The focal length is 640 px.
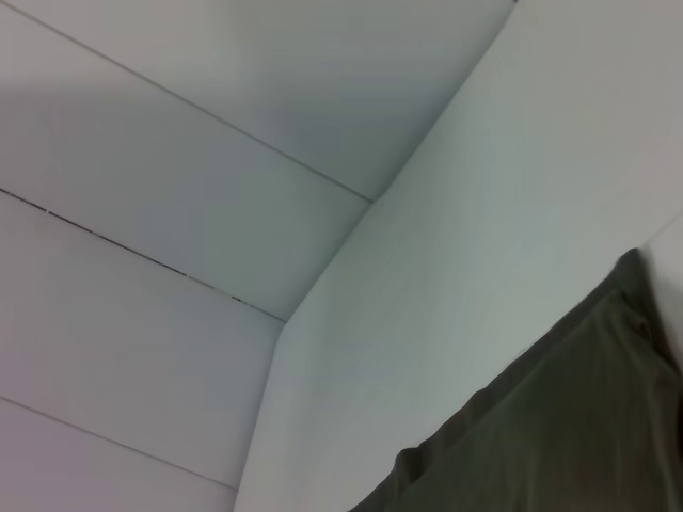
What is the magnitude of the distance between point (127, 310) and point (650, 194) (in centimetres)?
95.1

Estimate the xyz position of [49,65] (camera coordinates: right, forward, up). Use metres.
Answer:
(-0.456, 0.997, 0.295)

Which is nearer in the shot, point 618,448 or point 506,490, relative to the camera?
point 618,448

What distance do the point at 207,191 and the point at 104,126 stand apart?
0.192m

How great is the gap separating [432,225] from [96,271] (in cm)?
68.0

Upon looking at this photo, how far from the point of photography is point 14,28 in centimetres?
96.3

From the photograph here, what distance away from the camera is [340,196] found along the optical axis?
3.627ft

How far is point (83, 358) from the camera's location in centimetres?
107.5

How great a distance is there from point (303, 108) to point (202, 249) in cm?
35.9

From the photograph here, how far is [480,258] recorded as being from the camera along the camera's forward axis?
2.046 ft

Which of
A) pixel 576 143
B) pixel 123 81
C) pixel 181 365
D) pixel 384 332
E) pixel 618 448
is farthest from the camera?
pixel 181 365

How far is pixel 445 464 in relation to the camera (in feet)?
1.671

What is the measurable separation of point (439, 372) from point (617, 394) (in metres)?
0.237

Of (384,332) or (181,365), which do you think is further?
(181,365)

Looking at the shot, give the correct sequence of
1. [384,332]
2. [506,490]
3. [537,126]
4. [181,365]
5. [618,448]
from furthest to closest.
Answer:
[181,365] → [384,332] → [537,126] → [506,490] → [618,448]

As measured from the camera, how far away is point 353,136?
1.028 metres

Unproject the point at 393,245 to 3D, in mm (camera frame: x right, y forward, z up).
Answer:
(63, 905, 18)

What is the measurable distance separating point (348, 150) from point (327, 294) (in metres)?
0.253

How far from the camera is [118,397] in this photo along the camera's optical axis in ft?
3.503

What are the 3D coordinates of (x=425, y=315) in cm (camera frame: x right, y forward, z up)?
(8.2, 68.5, -6.0)

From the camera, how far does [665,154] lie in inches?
17.24

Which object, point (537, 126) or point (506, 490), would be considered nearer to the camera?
point (506, 490)

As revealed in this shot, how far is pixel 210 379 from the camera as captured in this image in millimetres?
1171
